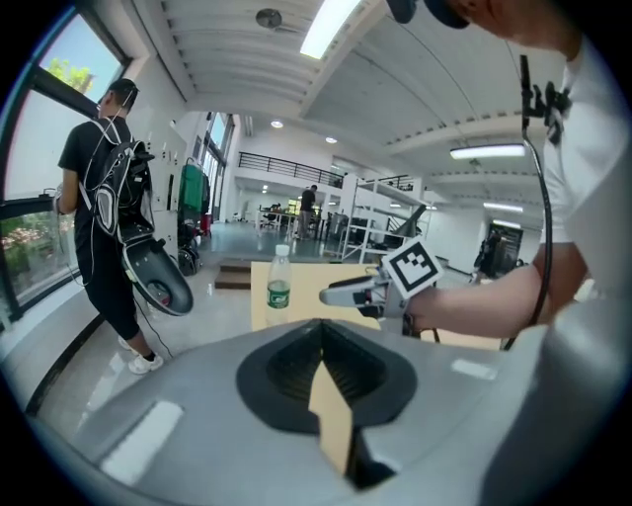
how far between the spot at pixel (240, 208) and the bottle at (278, 288)
Somewhere around 5.61 m.
From the camera, how far is the bottle at (278, 288)?
Roughly 0.35 m.
how far away is the spot at pixel (240, 208) from the camera in this shot
Approximately 4.97 m.
How far is the spot at pixel (320, 170) from the spot at pixel (411, 263)?
About 5.61 m.
